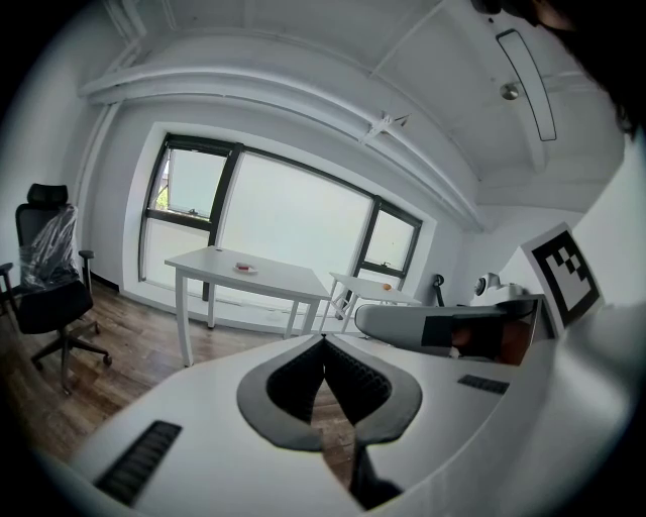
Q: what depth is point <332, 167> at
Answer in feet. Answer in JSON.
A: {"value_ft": 4.5}
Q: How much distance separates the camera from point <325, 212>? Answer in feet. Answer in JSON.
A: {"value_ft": 5.5}
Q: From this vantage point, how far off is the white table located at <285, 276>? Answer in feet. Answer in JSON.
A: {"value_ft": 3.1}
